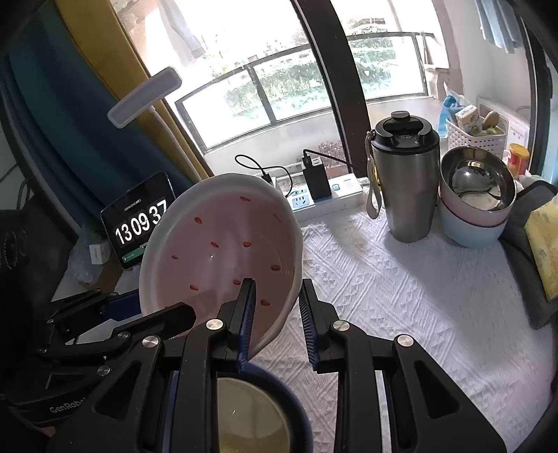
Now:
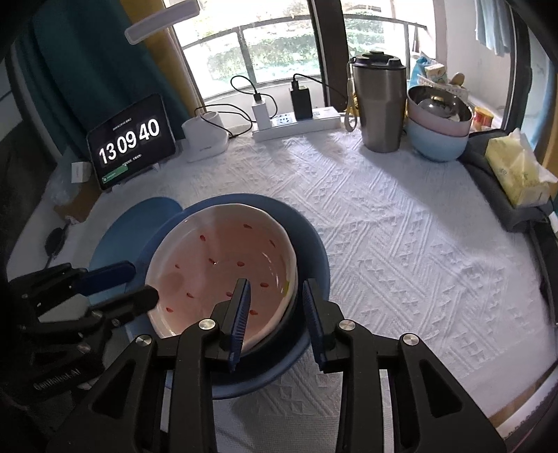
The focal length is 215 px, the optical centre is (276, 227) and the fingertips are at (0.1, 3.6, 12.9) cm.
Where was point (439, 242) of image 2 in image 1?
[455, 368]
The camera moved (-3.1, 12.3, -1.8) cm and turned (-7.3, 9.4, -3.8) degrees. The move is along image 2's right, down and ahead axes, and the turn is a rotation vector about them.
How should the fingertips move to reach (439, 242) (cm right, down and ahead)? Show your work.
In image 1: (455, 368)
Lens distortion: too large to triangulate
Depth by eye ≈ 19.2 cm
Right of the camera ≈ 18.6 cm
Down from the camera ≈ 1.7 cm
Offset = (right, down, depth) - fingertips = (18.6, 1.7, 19.2) - (0.1, 3.6, 12.9) = (18.5, -1.9, 6.3) cm
If I closed now, would that point be between the fingertips? no
